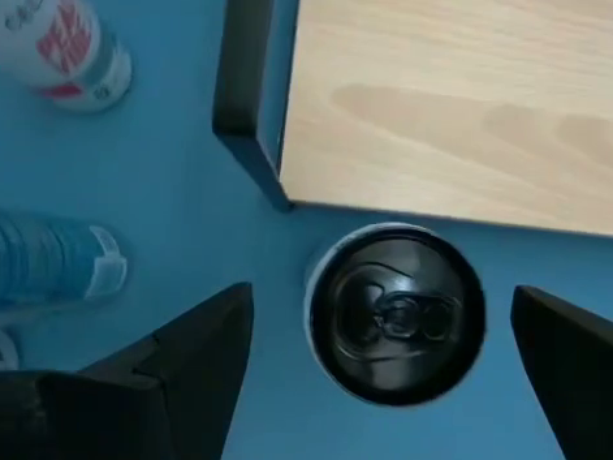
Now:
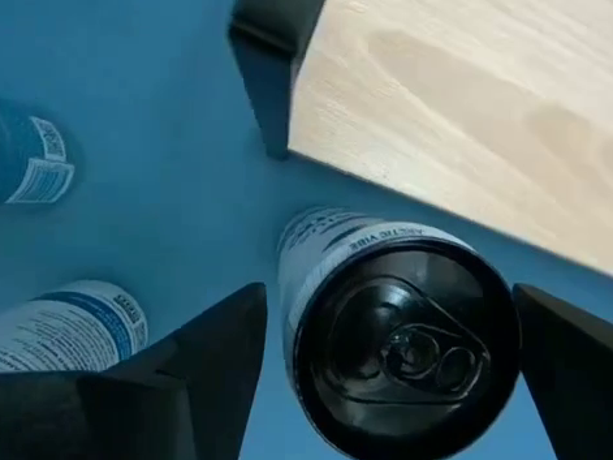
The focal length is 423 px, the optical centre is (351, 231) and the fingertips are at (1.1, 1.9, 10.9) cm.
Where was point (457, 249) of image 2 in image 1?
[417, 232]
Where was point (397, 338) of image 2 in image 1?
[387, 306]
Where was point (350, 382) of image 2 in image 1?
[360, 349]
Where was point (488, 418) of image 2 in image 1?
[471, 355]
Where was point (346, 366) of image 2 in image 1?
[354, 338]
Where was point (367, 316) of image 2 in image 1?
[360, 295]
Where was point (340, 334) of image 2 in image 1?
[343, 313]
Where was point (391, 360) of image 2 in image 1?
[386, 324]
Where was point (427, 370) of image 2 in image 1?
[415, 327]
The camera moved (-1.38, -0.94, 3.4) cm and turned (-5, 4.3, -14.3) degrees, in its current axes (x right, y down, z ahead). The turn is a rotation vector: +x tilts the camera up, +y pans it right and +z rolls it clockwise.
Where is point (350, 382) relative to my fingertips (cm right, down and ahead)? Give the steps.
Same point in image 1: (360, 349)
Lens distortion: small
Corrected for the turn = (360, 349) rotated by (5, -4.3, 14.3) degrees = (304, 305)
Disparity in y = 305 - 382 = -77 px
Pixels from centre = 305 - 231 = 74 px
Depth = (focal length * move down - pixels from centre * move ahead) / disparity = (423 * (-0.94) - 74 * 3.4) / (-77) = (-397.62 - 251.6) / (-77) = -649.22 / (-77) = 8.4 cm
Right of the camera = (x - centre x) * depth / focal length = (350 - 351) * 8.4 / 423 = 0.0 cm
Down from the camera = (y - centre y) * depth / focal length = (382 - 231) * 8.4 / 423 = 3.0 cm
Offset = (right, down, depth) - fingertips = (0.0, 3.0, 8.4) - (1.1, 1.9, 10.9) = (-1.1, 1.1, -2.5) cm
Between the fingers? maybe
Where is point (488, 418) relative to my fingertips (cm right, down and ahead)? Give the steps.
Same point in image 1: (471, 355)
Lens distortion: small
Corrected for the turn = (471, 355) rotated by (5, -4.3, 14.3) degrees = (407, 335)
Disparity in y = 335 - 418 = -83 px
Pixels from centre = 335 - 231 = 104 px
Depth = (focal length * move down - pixels from centre * move ahead) / disparity = (423 * (-0.94) - 104 * 3.4) / (-83) = (-397.62 - 353.6) / (-83) = -751.22 / (-83) = 9.1 cm
Right of the camera = (x - centre x) * depth / focal length = (488 - 351) * 9.1 / 423 = 2.9 cm
Down from the camera = (y - centre y) * depth / focal length = (418 - 231) * 9.1 / 423 = 4.0 cm
Offset = (right, down, depth) - fingertips = (2.9, 4.0, 9.1) - (1.1, 1.9, 10.9) = (1.8, 2.1, -1.8) cm
Between the fingers? maybe
